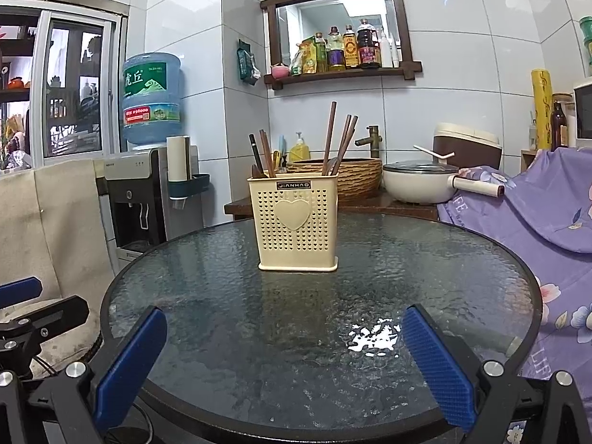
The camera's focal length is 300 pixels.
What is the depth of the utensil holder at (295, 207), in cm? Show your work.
Real size ≈ 13.2 cm
Edges: (254, 222), (336, 222)
Size in pixels = 336 - 254 = 82 px
Depth = focal length × real size / size in pixels = 300 × 13.2 / 82 = 48.3 cm
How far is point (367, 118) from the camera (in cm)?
129.9
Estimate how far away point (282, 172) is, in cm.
136.2
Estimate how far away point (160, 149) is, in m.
1.012
